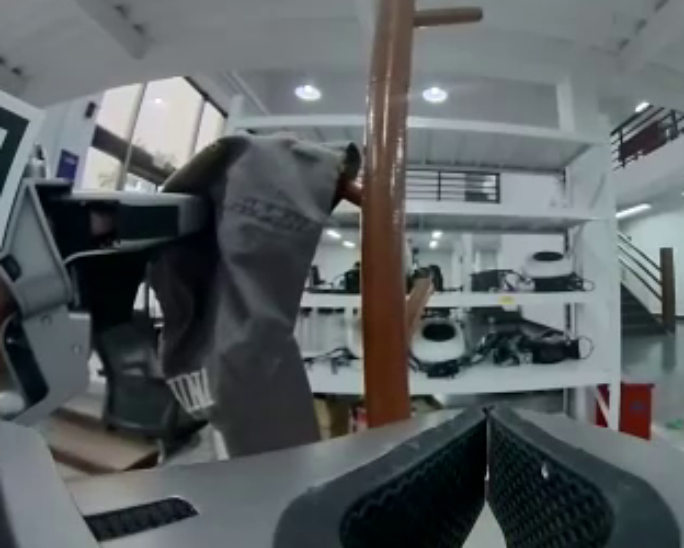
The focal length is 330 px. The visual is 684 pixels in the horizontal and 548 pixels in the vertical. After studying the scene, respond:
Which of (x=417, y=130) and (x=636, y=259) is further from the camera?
(x=636, y=259)

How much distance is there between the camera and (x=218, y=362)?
0.23 metres

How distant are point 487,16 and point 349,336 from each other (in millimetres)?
2229

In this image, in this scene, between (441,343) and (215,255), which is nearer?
(215,255)

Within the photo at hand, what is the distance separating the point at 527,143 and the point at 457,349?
1.15 metres

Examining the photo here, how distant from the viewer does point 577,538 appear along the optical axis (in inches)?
2.04

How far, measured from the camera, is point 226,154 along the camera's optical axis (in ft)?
0.73

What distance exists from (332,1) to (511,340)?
243.8cm

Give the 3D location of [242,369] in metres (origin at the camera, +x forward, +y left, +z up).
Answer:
(0.230, 0.068, -0.062)

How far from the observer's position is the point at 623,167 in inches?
138.36

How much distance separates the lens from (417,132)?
5.068 ft

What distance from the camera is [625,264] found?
356.5cm

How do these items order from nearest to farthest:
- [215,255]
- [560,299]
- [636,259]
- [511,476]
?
[511,476]
[215,255]
[560,299]
[636,259]

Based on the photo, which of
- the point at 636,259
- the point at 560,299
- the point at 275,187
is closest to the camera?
the point at 275,187

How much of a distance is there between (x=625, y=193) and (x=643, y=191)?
275mm

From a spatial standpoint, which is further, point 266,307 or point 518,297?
point 518,297

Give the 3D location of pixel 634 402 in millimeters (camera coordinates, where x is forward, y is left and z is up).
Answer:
(1178, -1406, -719)

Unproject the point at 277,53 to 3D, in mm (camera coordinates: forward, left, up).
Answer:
(2250, 573, 1550)

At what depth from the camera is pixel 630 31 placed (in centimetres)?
132.0

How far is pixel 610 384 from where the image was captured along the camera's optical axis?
121.2 cm

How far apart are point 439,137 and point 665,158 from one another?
153.46 inches

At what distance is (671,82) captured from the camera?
57.96 inches

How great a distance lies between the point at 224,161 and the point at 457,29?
8.111ft
